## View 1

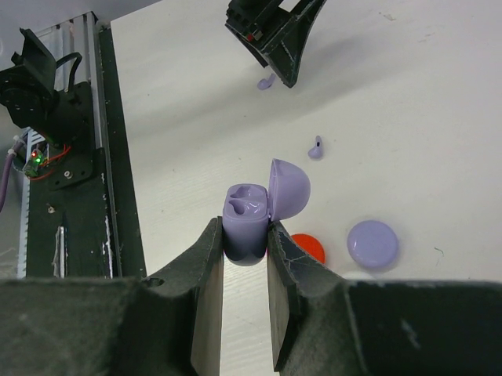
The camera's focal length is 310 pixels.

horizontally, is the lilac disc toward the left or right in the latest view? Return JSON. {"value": "right"}
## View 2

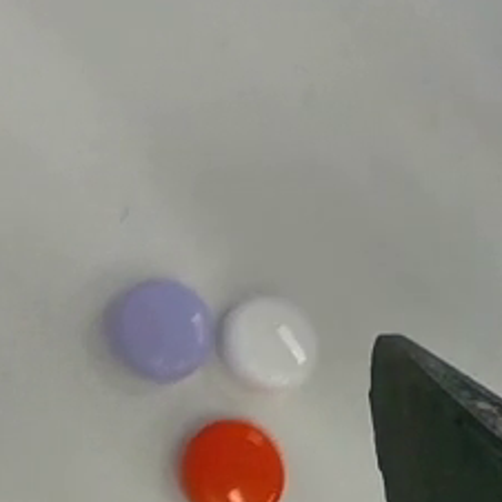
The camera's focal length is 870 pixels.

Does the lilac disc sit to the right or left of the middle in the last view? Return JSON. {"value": "left"}
